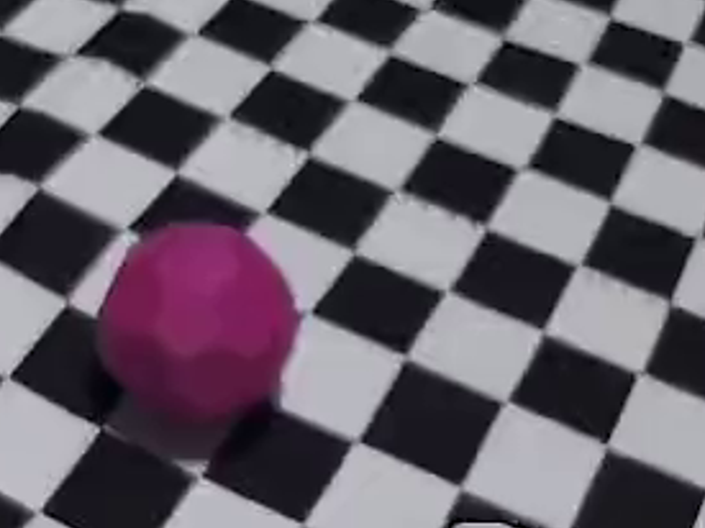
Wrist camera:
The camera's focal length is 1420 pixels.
[INFO] the small magenta-pink faceted ball at (201, 319) z-depth: 222 millimeters
[INFO] distant one of the spot at (55, 134), the spot at (206, 365): the spot at (55, 134)
[INFO] depth at the spot at (73, 467): 236 millimeters
[INFO] straight-line distance the small magenta-pink faceted ball at (201, 319) to the spot at (55, 134): 84 millimeters
[INFO] the spot at (613, 334) camera range: 266 millimeters
[INFO] the spot at (493, 337) z-depth: 264 millimeters
[INFO] measured depth of the spot at (531, 326): 266 millimeters
